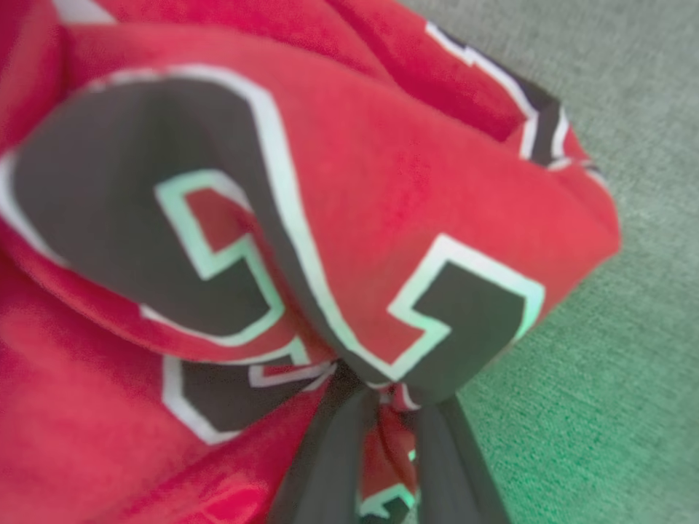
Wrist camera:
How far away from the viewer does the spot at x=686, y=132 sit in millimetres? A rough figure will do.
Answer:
Estimated at 66 mm.
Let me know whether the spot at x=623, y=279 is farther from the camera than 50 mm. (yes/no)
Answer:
yes
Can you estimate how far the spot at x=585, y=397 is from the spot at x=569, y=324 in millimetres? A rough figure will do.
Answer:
It's about 19 mm.
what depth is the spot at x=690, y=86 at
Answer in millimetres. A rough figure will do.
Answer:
Close to 64 mm.
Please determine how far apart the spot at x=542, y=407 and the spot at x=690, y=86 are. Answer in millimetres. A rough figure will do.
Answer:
76 mm or so.
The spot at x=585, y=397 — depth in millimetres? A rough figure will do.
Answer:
78 mm from the camera.
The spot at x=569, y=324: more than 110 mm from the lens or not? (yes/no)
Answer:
no
